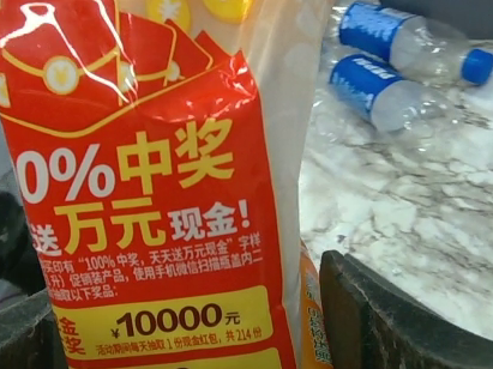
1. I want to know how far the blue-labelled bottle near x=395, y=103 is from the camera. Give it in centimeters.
43.3 cm
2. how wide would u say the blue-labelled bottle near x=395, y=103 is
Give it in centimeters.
5.2 cm
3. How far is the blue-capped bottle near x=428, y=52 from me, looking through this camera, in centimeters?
47.6 cm
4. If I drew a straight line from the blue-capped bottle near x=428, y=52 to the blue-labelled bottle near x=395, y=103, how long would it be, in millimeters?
90 mm
